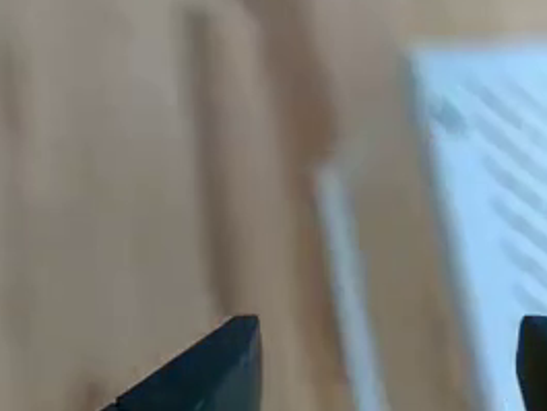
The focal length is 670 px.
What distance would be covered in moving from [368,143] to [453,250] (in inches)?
7.25

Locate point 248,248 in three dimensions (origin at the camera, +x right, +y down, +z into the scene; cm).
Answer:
(-1.3, 2.4, 37.3)

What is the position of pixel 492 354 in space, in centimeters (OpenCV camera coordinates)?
(7.4, 5.0, 21.7)

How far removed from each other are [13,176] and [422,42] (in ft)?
0.843

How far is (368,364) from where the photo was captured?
14.41 inches

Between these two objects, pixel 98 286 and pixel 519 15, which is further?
pixel 519 15

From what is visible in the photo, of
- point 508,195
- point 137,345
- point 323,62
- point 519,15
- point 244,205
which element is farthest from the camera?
point 519,15

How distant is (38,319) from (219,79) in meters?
0.165

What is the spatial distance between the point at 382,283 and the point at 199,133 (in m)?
0.136

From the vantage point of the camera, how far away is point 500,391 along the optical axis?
0.214 meters

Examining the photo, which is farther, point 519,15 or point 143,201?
point 519,15

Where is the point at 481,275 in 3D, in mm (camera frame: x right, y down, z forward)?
(72, 24, 224)

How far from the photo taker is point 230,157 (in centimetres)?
38.6

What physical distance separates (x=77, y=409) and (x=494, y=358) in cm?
21.4

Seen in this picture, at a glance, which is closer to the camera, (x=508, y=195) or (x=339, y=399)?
(x=508, y=195)

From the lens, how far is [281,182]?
0.387 m

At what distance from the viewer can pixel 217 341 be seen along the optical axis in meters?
0.094

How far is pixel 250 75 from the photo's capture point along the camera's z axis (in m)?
0.402

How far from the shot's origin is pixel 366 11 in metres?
0.428

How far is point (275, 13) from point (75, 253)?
186 millimetres

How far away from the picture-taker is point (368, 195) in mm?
394

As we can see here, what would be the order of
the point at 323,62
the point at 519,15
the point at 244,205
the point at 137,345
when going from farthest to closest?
the point at 519,15 > the point at 323,62 > the point at 244,205 > the point at 137,345

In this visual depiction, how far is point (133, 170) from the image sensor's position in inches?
14.74
